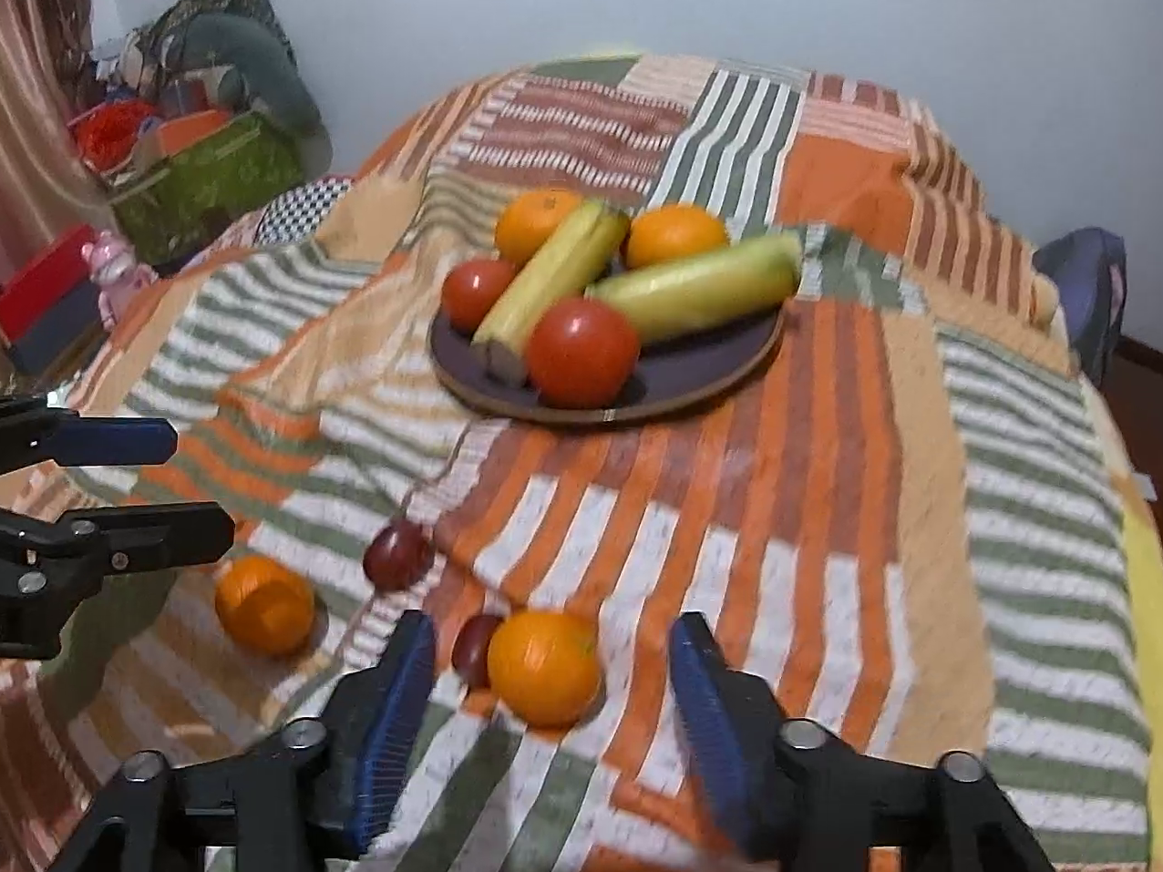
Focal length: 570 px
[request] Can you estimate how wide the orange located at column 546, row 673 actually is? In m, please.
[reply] 0.031 m
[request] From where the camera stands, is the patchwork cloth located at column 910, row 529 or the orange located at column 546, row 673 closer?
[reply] the orange
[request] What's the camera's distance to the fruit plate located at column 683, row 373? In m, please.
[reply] 0.248 m
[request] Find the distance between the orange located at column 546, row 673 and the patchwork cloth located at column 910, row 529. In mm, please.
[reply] 155 mm
